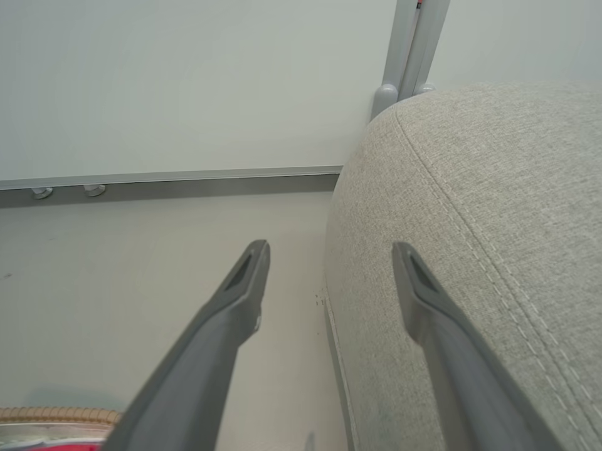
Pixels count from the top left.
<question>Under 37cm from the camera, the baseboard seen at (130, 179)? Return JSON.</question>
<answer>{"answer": false}</answer>
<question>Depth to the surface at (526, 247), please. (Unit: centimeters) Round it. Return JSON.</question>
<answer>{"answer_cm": 12}</answer>
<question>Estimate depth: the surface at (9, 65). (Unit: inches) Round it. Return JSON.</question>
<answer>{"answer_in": 15}</answer>
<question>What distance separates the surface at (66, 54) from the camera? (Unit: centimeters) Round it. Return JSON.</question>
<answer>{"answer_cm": 39}</answer>
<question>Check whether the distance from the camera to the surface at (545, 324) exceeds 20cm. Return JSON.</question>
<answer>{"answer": false}</answer>
